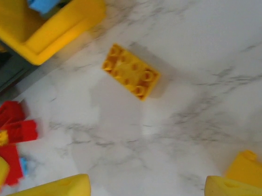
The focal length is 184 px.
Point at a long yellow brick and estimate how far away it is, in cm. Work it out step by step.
Pixel: (131, 71)
Edges: (120, 83), (139, 58)
Apparent size = √((139 − 120)² + (83 − 58)²) = 31 px
Physical size ≈ 3.1 cm
Distance = focal length × physical size / apparent size = 184 × 3.1 / 31 = 18.4 cm
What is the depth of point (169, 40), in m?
0.181
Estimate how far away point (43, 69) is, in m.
0.279
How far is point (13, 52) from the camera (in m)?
0.227
